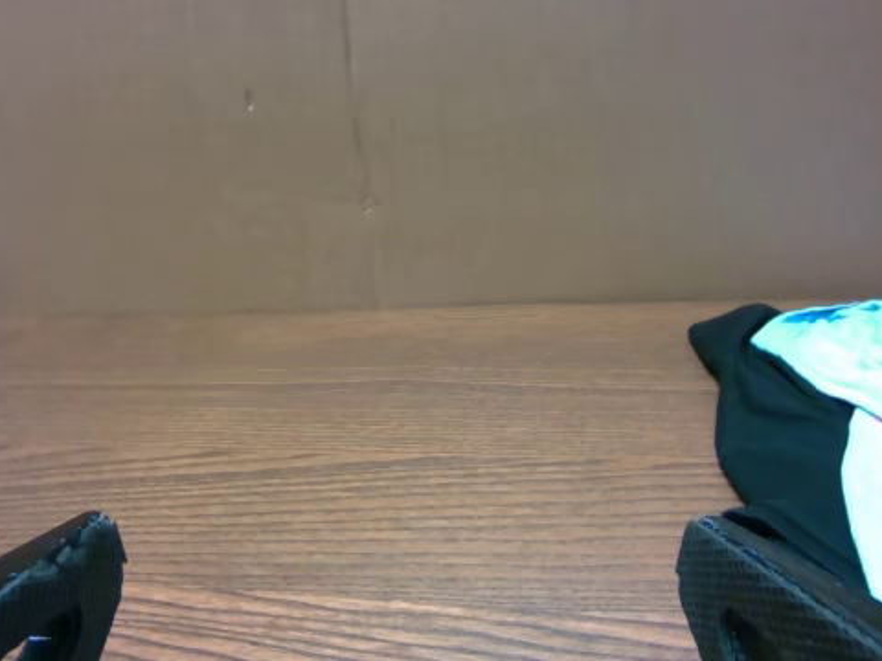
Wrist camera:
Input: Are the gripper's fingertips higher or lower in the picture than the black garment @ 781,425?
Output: The gripper's fingertips are lower in the picture.
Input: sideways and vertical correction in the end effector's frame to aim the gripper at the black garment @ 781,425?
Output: You'd move 25 cm right and 15 cm down.
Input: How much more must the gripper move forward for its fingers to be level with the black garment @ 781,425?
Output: The black garment @ 781,425: 25 cm.
